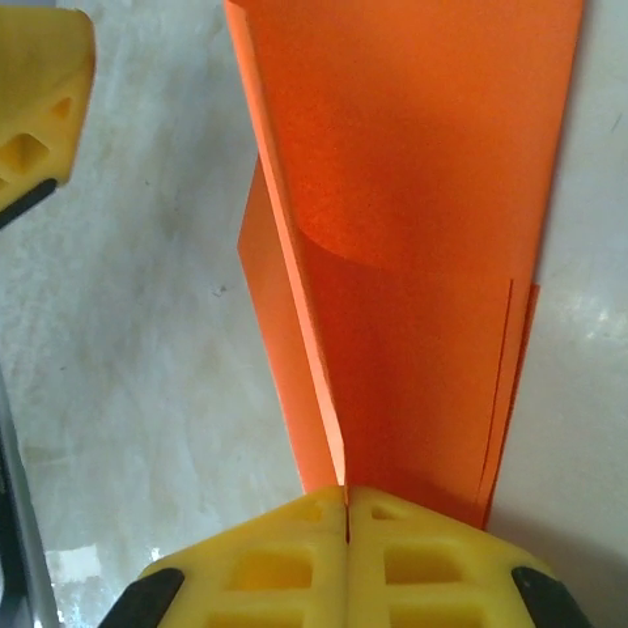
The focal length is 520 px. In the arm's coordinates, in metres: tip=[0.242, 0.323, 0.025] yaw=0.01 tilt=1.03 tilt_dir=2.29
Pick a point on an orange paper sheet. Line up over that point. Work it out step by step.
Orange paper sheet: pixel (407, 118)
Going straight down, the gripper lands at: (399, 507)
Gap right in the image: about 0.012 m
Gap up in the image: about 0.081 m
Image right, in the arm's axes = (cos(yaw), sin(yaw)) = (cos(0.01), sin(0.01)) = (1.000, 0.010)
Image up, in the arm's axes = (-sin(yaw), cos(yaw)) = (-0.010, 1.000)
Move = gap right * image right + gap up * image up = 0.012 * (1.000, 0.010) + 0.081 * (-0.010, 1.000) = (0.011, 0.081) m
Target = tip + move = (0.242, 0.323) + (0.011, 0.081) = (0.253, 0.404) m
Length of the move = sqrt(0.011^2 + 0.081^2) = 0.082 m
Lined up to begin with (within 0.02 m)? 0.082 >= 0.02, so no
